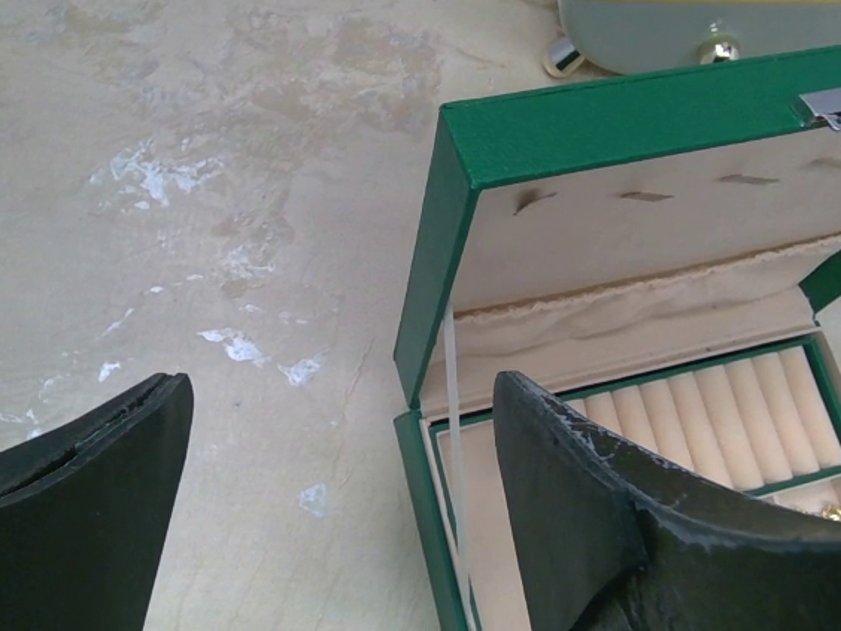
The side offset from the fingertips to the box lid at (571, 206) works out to 0.075 m to the right.
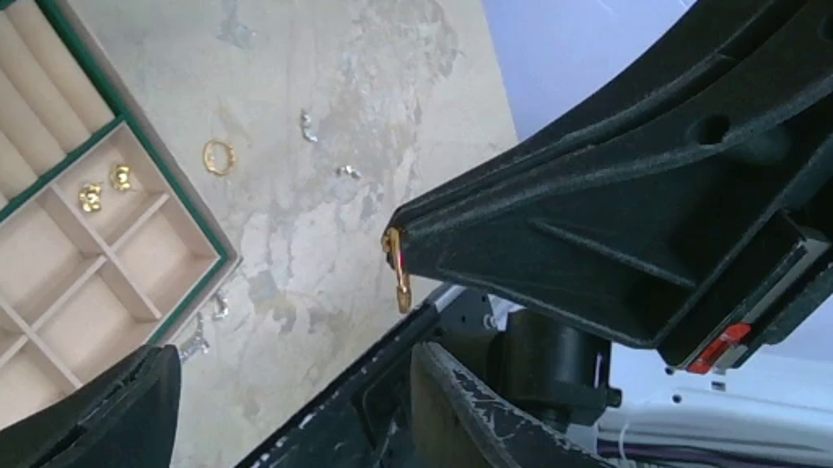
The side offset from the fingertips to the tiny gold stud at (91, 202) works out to 0.101 m to the left.
